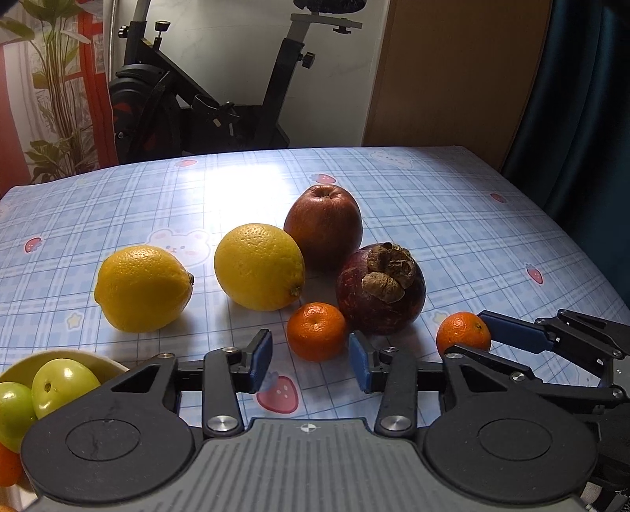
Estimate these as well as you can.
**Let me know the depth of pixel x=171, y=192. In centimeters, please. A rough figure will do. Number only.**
27

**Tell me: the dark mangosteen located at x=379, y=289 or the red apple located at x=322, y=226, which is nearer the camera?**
dark mangosteen

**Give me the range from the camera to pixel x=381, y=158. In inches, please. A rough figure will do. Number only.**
15

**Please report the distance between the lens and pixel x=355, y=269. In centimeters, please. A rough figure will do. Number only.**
16

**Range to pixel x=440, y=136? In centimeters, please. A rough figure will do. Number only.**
48

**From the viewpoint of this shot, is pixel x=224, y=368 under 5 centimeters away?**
No.

